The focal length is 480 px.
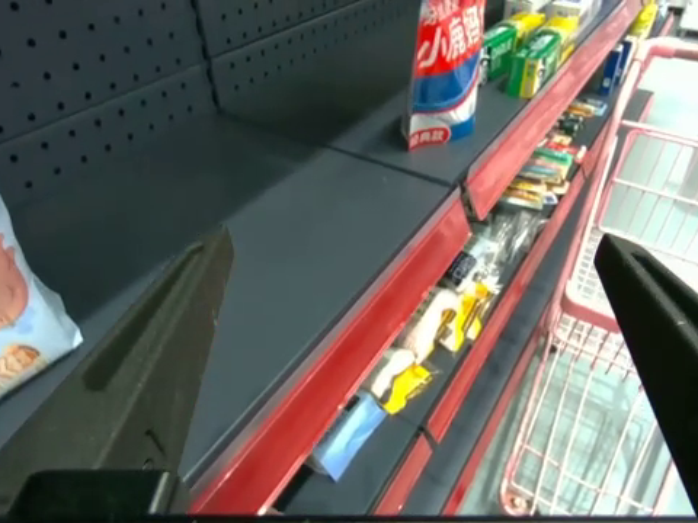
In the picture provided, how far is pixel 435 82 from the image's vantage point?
0.427 meters

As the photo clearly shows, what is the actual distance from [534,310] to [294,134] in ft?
3.572

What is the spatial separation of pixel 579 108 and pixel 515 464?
1045 millimetres

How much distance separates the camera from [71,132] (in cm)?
47.8

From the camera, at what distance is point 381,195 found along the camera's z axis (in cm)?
42.1

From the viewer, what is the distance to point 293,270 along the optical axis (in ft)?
1.165

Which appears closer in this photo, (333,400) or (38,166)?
(333,400)

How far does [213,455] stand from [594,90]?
1.658 meters

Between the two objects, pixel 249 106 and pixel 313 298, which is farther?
pixel 249 106

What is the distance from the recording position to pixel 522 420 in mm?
1129

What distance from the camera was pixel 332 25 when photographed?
2.350ft

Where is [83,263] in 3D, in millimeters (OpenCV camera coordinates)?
(-205, 2, 386)

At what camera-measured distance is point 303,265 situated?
36.0 cm

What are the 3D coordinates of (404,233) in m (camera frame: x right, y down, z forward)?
(0.042, -0.022, 0.379)

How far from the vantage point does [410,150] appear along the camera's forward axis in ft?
1.558

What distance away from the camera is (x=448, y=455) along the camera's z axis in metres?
1.094

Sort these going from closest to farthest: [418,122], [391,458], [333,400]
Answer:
[333,400]
[418,122]
[391,458]

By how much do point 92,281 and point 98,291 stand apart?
0.048 ft

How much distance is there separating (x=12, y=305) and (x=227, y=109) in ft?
1.209

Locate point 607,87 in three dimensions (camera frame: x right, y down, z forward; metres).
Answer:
(0.815, -0.552, 1.501)

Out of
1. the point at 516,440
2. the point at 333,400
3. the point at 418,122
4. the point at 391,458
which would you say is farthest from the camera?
the point at 516,440

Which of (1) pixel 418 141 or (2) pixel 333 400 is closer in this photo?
(2) pixel 333 400

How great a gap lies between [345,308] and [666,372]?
23.4cm
